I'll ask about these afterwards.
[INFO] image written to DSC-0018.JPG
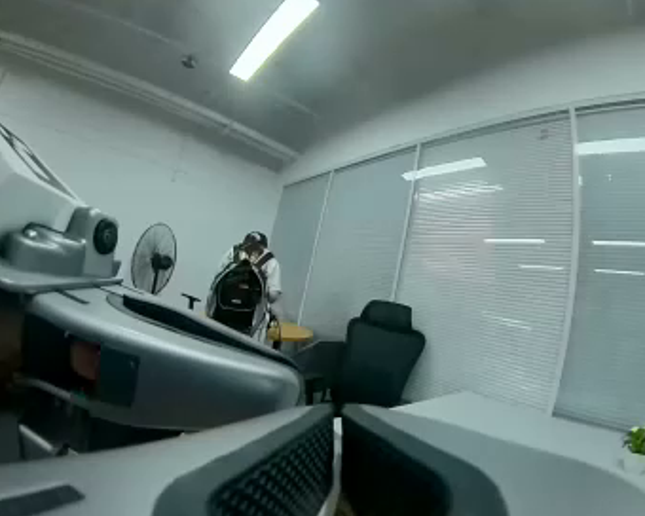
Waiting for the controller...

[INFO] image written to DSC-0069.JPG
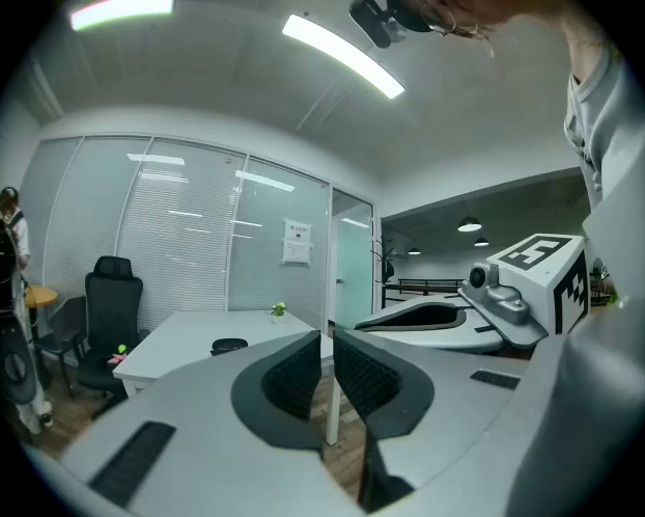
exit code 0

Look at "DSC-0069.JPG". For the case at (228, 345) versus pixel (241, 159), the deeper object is pixel (241, 159).
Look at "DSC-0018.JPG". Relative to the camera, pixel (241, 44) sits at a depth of 236 cm.
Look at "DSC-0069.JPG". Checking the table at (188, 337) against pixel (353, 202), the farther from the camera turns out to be pixel (353, 202).
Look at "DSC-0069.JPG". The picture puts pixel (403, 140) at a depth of 224 cm.
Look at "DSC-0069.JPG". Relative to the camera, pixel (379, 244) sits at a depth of 240 cm.
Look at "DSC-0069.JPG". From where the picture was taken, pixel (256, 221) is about 145 cm away.
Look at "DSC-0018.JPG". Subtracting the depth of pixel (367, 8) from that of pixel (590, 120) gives -85 cm.
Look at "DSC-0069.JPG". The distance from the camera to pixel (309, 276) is 173 cm.
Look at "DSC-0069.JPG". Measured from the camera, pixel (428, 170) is 188 cm away.
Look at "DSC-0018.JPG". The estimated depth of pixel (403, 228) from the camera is 192 cm.
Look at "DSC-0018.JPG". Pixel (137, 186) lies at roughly 271 cm from the camera.
